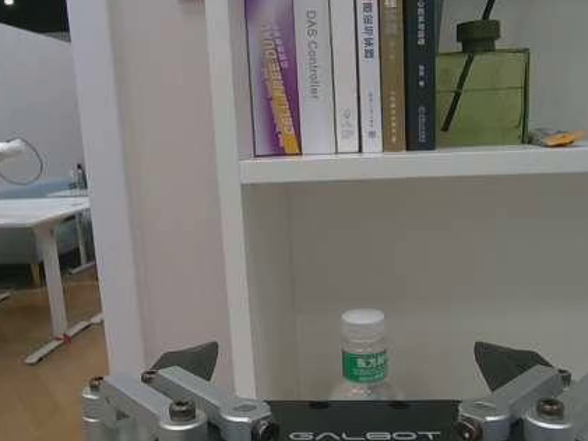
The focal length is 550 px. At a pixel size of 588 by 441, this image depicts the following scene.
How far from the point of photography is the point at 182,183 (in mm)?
714

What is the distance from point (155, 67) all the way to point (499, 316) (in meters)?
0.530

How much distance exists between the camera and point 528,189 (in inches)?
25.36

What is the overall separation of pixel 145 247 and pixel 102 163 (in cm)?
12.1

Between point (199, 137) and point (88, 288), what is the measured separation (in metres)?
3.600

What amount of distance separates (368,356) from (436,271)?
0.776ft

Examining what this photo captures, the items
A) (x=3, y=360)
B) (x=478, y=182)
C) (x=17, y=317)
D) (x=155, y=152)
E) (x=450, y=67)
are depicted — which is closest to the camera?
(x=450, y=67)

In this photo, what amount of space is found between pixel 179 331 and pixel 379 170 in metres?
0.435

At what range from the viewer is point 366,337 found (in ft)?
1.561

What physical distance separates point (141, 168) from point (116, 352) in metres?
0.255

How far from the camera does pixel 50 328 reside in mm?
3280

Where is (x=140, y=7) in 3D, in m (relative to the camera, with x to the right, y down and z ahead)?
(-0.188, -0.262, 0.683)

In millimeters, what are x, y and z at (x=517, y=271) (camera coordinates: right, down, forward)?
(275, 63, 663)

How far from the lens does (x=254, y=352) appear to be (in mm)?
478

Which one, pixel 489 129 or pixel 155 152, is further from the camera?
pixel 155 152

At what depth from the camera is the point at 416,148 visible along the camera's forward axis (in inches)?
18.62

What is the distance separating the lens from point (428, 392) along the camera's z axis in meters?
0.698

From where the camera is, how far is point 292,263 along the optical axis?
2.299 ft

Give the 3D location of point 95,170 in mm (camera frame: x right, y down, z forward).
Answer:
(-254, -64, 719)

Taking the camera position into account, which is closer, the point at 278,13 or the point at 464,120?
the point at 278,13

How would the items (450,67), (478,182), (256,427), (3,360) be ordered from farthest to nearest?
(3,360)
(478,182)
(450,67)
(256,427)

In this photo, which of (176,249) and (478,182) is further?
(176,249)

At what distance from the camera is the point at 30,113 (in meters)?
4.827
